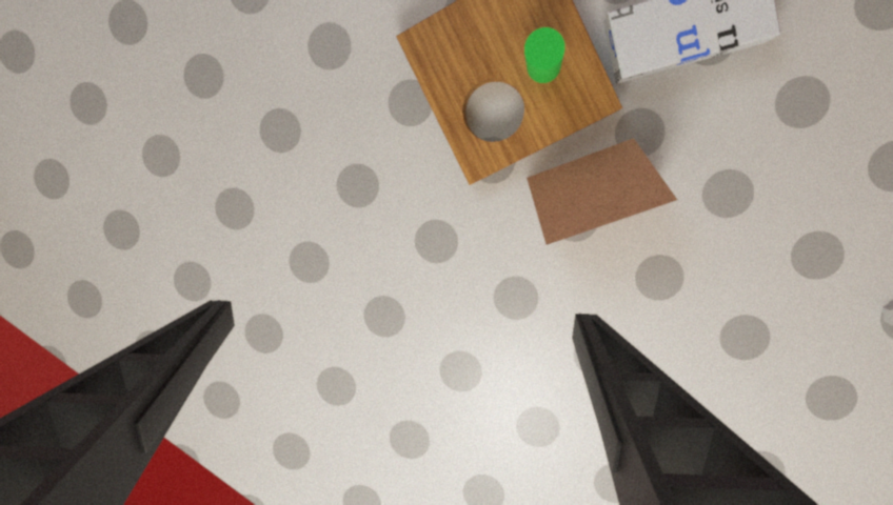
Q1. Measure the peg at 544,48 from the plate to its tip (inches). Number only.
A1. 2

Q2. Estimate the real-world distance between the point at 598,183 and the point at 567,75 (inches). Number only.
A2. 2

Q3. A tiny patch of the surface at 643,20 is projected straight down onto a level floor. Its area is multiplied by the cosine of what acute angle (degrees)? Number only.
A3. 0

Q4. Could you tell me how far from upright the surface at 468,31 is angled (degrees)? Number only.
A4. 90

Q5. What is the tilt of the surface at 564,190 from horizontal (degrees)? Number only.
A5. 63

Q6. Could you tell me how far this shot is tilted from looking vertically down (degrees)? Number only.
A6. 13

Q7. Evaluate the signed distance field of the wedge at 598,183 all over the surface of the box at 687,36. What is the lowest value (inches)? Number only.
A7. 1

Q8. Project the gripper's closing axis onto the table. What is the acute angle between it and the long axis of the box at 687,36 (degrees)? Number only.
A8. 16

